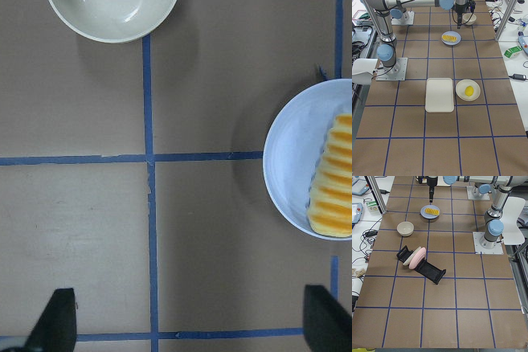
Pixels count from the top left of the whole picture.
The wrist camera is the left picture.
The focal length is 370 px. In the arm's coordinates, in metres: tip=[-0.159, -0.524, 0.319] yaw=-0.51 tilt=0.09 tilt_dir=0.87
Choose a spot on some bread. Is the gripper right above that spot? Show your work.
Bread: at (345, 175)
Where the gripper would land: (165, 197)
Error right in the image ≈ 0.212 m
Error up in the image ≈ 0.027 m
Image right, in the arm's axes = (cos(yaw), sin(yaw)) = (cos(-0.51), sin(-0.51)) = (0.873, -0.488)
Image up, in the arm's axes = (-sin(yaw), cos(yaw)) = (0.488, 0.873)
Move = error right * image right + error up * image up = 0.212 * (0.873, -0.488) + 0.027 * (0.488, 0.873) = (0.198, -0.080) m
Goal = tip + move = (-0.159, -0.524) + (0.198, -0.080) = (0.039, -0.604) m
Length of the move = sqrt(0.198^2 + (-0.080)^2) = 0.214 m
Lined up (within 0.02 m)? 0.214 >= 0.02, so no
